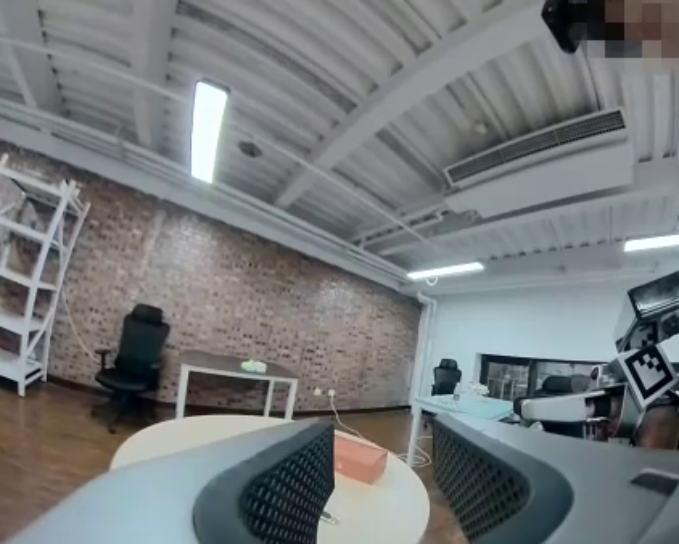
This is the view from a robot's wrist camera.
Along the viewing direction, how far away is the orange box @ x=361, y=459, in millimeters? 684 millimeters
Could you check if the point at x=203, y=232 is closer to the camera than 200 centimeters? No
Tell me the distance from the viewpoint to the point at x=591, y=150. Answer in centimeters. 101.1 centimeters
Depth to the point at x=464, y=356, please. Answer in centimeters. 384.8 centimeters
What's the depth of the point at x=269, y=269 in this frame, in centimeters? 330.3 centimeters
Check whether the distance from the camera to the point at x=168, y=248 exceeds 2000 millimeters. Yes
